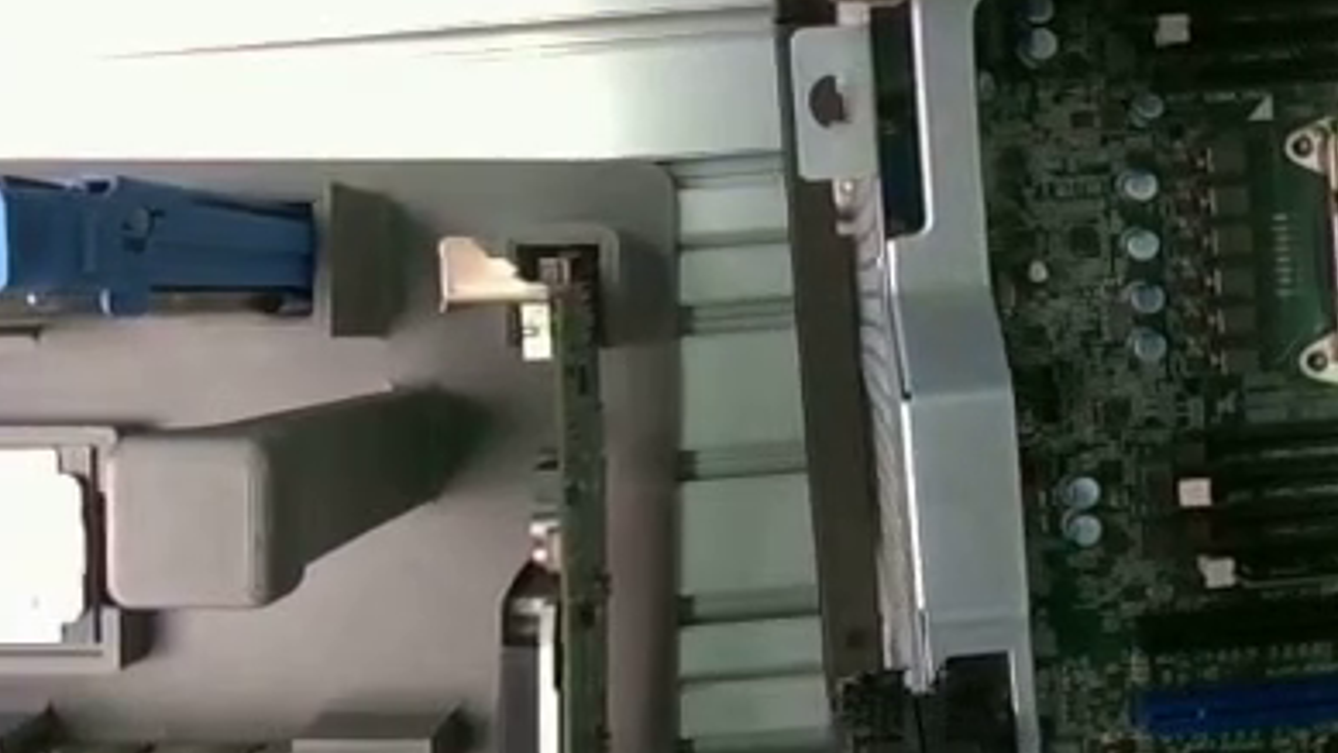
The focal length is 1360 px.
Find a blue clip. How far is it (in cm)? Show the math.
Pixel: (111, 242)
Edge pixels: (144, 183), (144, 311)
Size in pixels = 311 - 183 = 128 px
Real size ≈ 2.3 cm
Distance from the camera = focal length · real size / size in pixels = 1360 · 2.3 / 128 = 24.4 cm
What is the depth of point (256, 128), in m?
0.37
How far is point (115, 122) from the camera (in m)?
0.37
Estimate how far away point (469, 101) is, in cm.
36.7
